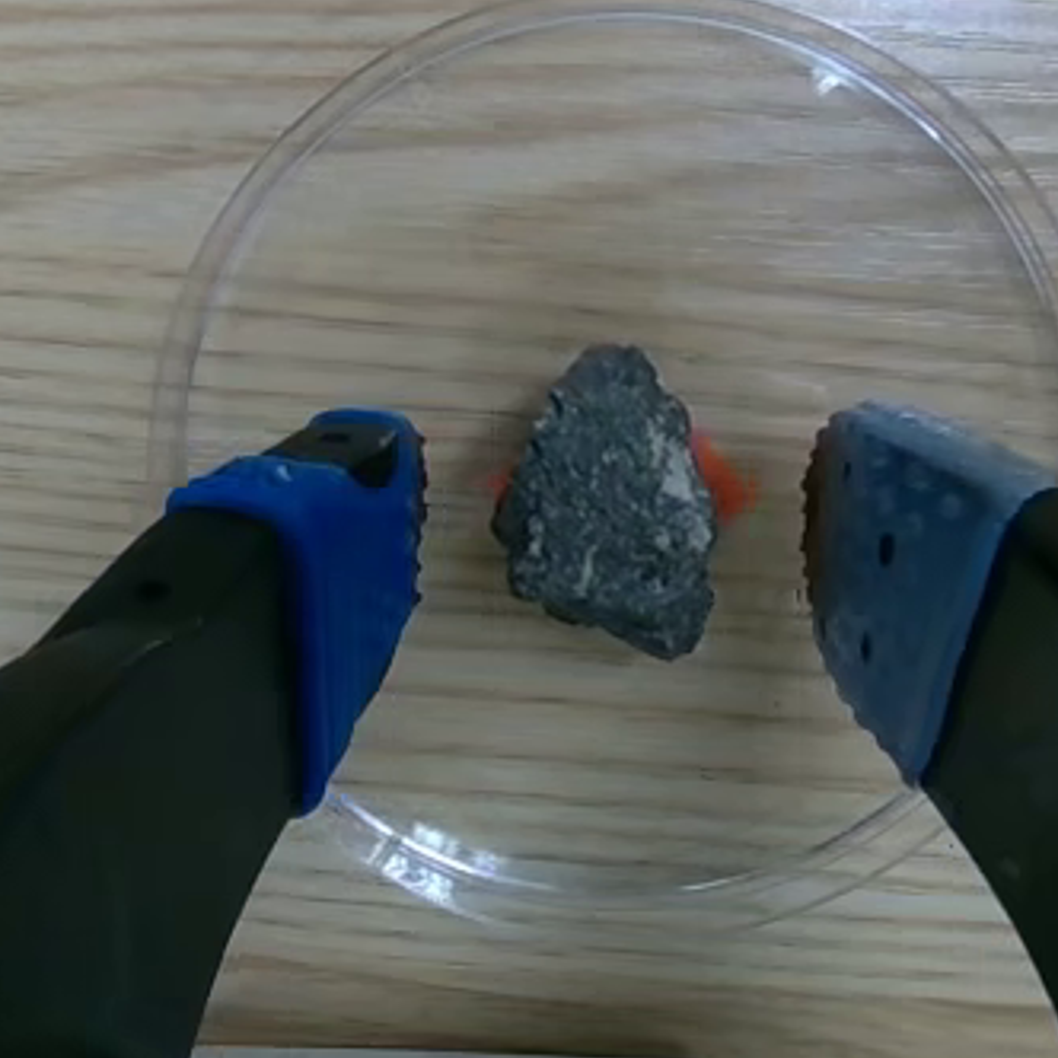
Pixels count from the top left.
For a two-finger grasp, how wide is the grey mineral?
About 1.9 cm
